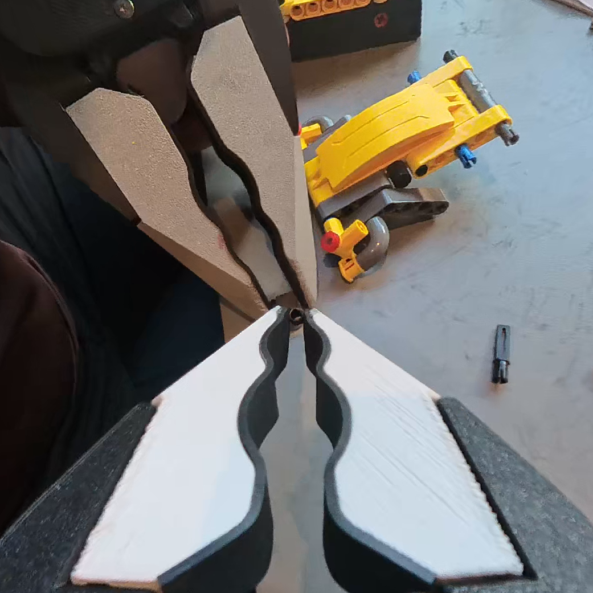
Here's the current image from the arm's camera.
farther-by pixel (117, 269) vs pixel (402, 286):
226 mm.
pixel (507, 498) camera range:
71 mm.
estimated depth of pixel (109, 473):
76 mm.
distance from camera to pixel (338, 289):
194 mm.
